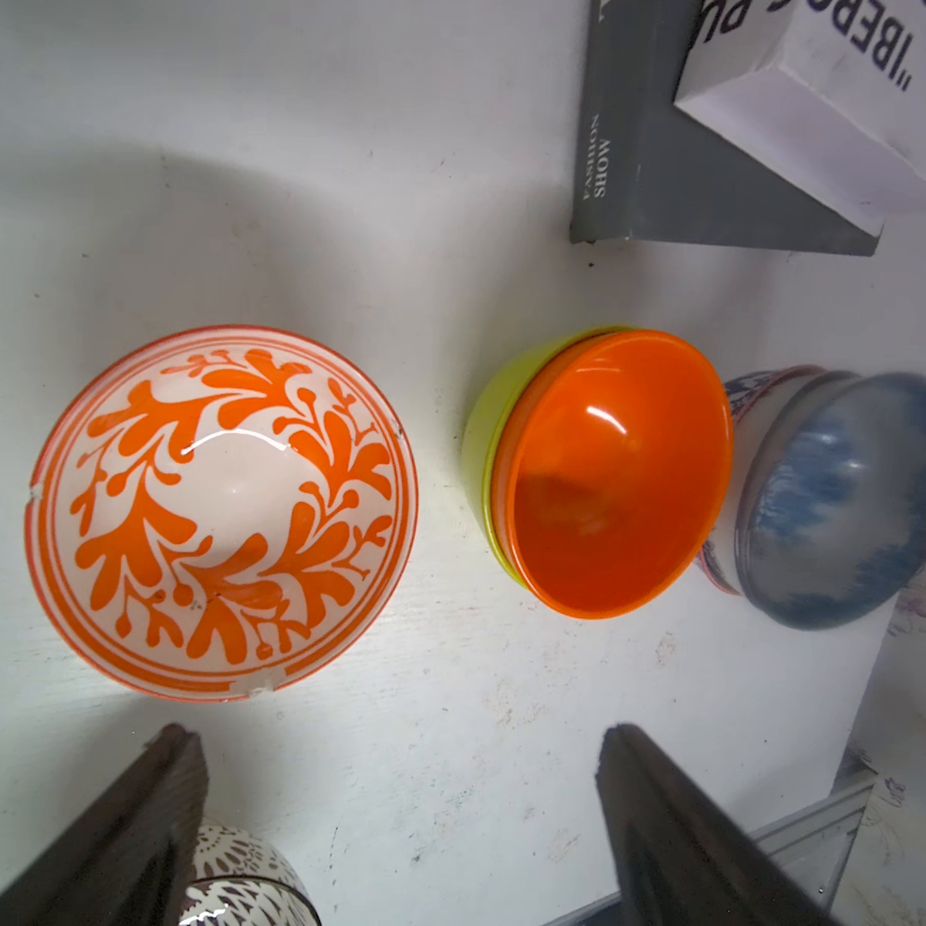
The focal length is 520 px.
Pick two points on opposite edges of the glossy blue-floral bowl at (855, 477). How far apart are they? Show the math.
Physical size ≈ 12.2 cm
Edge pixels: (789, 625), (906, 373)
Size in the image = √((906 − 789)² + (625 − 373)²) = 278 px
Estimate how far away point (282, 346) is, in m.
0.15
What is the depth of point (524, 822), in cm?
34.9
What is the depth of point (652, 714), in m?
0.38
